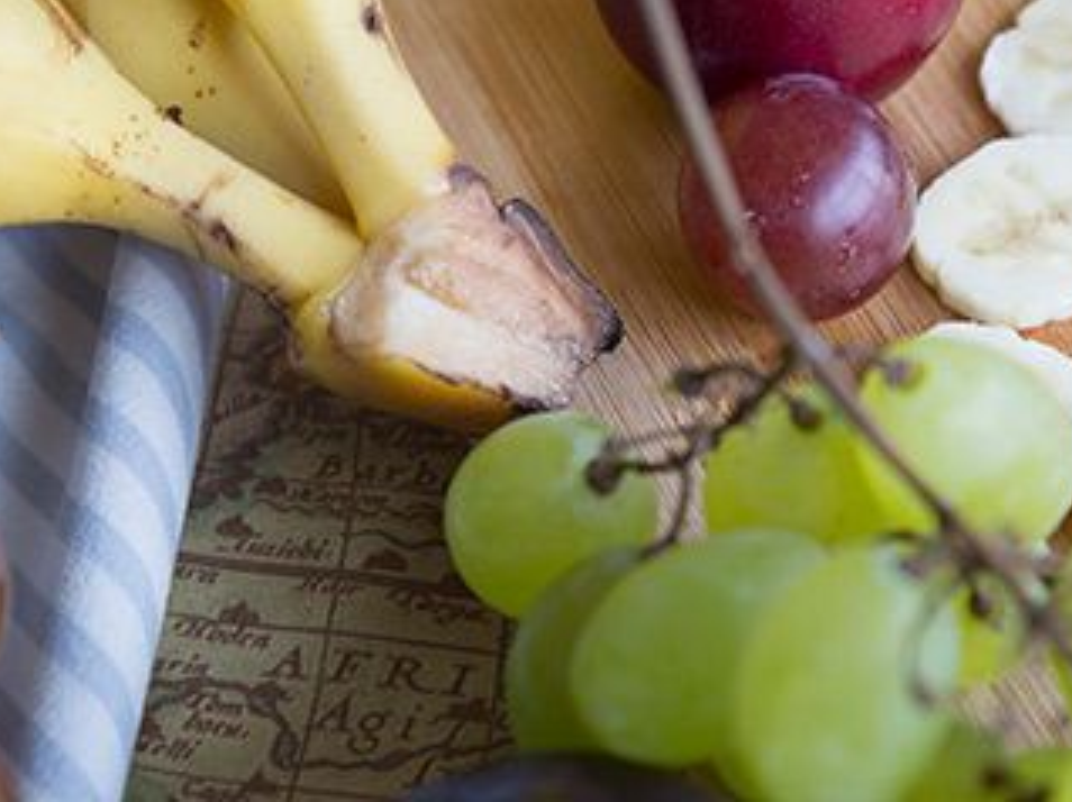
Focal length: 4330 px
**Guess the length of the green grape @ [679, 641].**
around 0.9 inches

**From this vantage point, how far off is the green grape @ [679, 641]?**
Around 14.5 inches.

